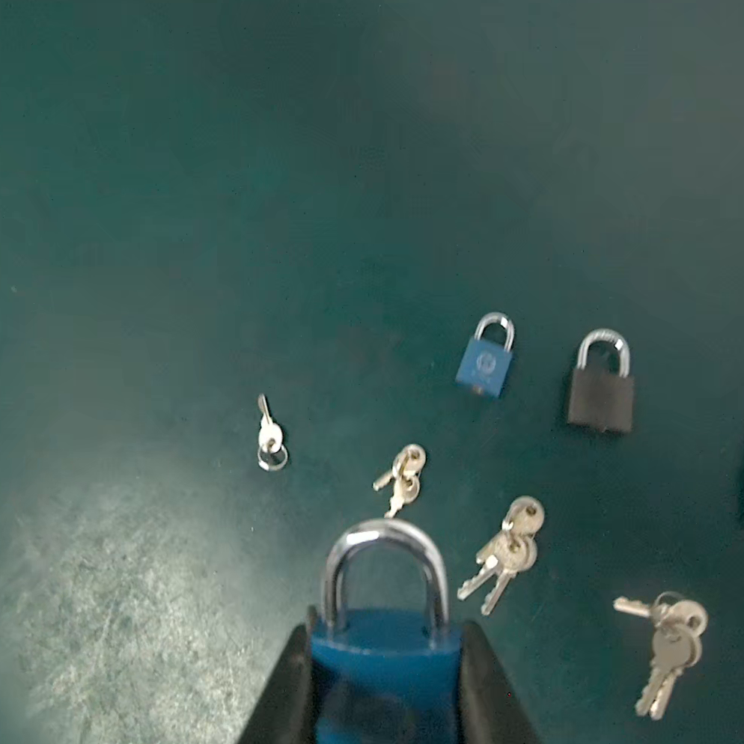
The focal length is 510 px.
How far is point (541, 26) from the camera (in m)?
0.35
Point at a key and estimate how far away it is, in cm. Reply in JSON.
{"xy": [672, 644], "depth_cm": 23.0}
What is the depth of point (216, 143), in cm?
33.0
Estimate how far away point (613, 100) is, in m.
0.33
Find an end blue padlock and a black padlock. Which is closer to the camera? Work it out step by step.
End blue padlock: pixel (383, 656), depth: about 7.6 cm
Black padlock: pixel (602, 394), depth: about 25.9 cm
Compare the depths: 7.6 < 25.9
Closer: end blue padlock
